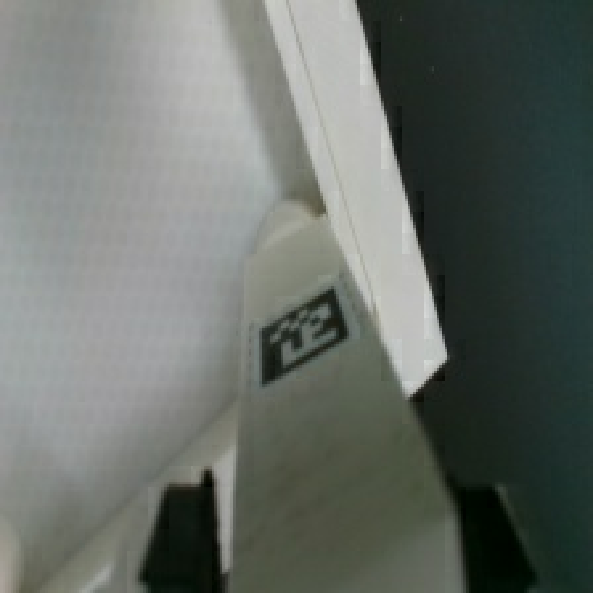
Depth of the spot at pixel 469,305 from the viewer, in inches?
It's about 7.8 inches away.

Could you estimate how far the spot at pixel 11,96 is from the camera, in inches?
Around 6.5 inches.

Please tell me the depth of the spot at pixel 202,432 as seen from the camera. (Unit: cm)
Close to 19.2 centimeters.

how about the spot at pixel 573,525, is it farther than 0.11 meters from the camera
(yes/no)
yes

